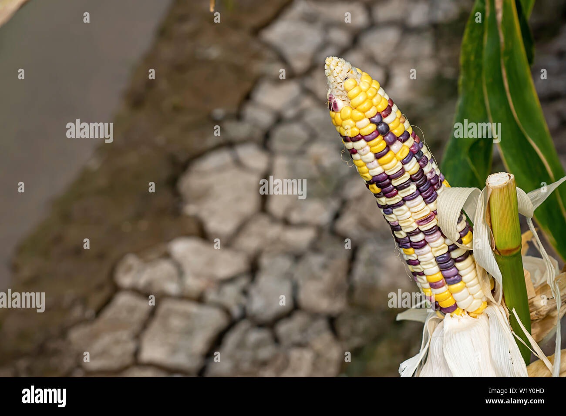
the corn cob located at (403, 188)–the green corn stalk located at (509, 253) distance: 7.0 centimeters.
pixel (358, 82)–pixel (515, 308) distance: 16.3 centimeters.
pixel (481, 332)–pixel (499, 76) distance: 19.0 centimeters.
